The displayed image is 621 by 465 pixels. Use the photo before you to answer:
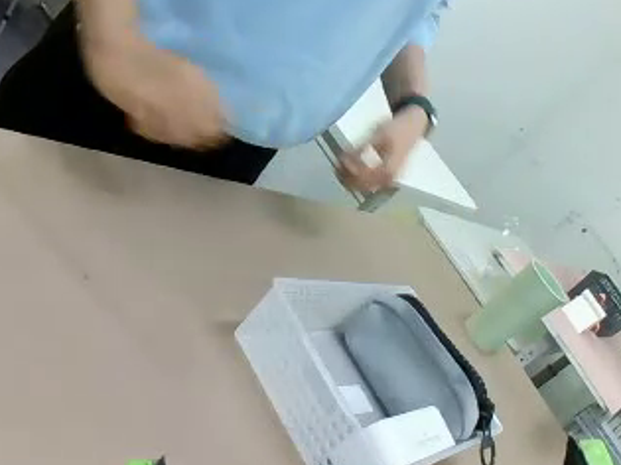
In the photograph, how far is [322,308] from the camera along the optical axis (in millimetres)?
753

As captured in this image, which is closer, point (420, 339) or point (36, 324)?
point (36, 324)

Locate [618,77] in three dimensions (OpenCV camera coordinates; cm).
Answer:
(152.9, -77.7, 329.3)

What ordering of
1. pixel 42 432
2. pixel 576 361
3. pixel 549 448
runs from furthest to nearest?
pixel 576 361 > pixel 549 448 > pixel 42 432

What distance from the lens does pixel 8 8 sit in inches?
97.46

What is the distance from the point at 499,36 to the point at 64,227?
2594 mm

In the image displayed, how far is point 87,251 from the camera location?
1.968 ft

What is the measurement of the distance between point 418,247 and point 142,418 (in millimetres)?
791

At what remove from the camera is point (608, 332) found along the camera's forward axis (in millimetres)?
2139

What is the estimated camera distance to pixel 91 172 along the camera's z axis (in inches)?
26.86

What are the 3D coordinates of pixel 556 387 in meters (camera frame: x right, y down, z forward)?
(1.010, 0.631, 2.772)

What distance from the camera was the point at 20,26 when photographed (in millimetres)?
2479

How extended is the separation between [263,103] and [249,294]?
0.737 feet

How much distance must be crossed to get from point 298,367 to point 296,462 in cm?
8.5

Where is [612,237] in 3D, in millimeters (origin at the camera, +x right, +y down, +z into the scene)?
(1447, 18, 3235)

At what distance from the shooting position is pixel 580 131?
3391 mm

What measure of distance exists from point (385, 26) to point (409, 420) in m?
0.44

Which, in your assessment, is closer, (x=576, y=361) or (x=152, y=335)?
(x=152, y=335)

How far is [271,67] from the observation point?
2.560ft

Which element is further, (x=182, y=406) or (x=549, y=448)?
(x=549, y=448)

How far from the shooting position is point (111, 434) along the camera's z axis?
19.07 inches

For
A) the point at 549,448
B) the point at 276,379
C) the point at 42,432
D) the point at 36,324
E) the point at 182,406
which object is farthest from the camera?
the point at 549,448

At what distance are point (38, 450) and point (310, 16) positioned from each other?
1.706 ft
